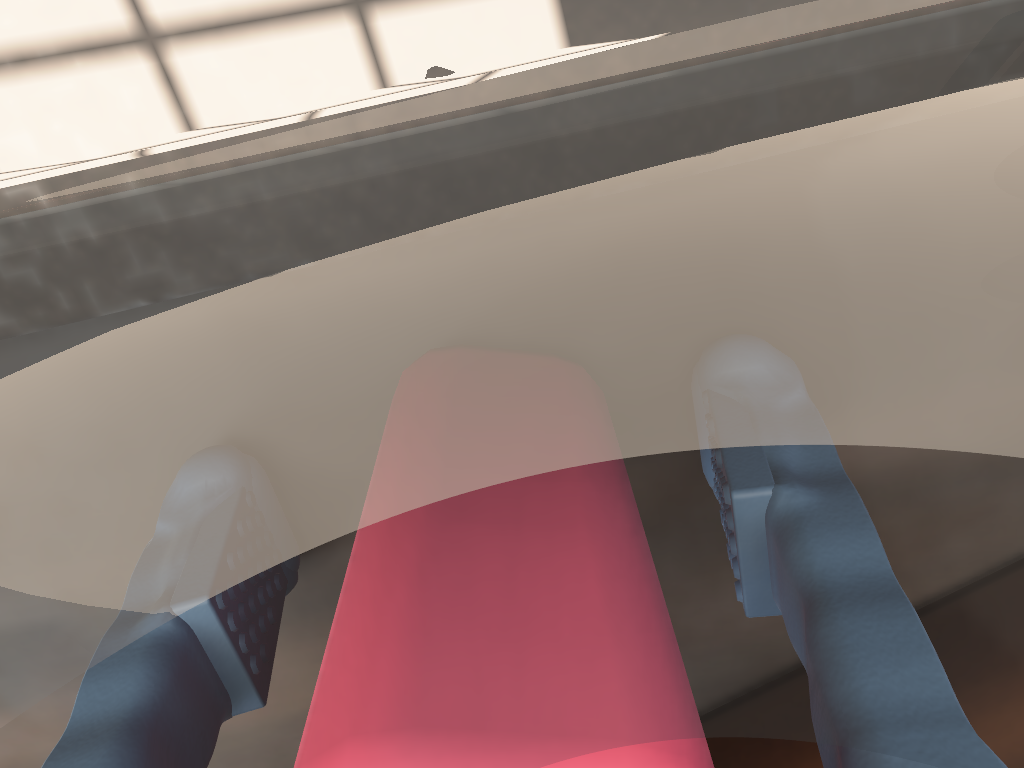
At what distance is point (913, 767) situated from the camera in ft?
0.20

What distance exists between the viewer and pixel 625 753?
55 millimetres

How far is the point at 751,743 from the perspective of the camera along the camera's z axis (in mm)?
153

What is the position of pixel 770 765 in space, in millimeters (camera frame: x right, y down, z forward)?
(51, 75, 147)

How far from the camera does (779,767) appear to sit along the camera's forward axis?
0.477ft
